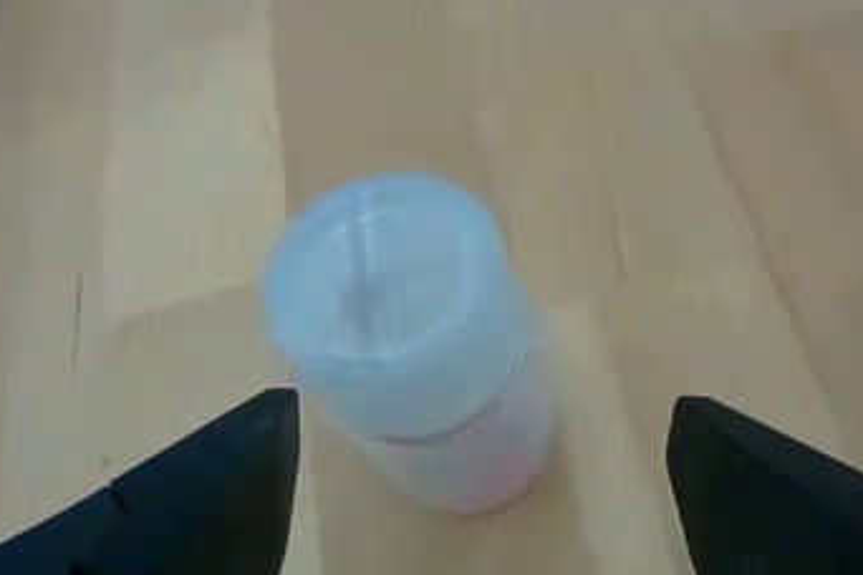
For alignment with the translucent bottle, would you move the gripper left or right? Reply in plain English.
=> left
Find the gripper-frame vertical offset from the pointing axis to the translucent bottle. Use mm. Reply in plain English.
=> Roughly 19 millimetres up.
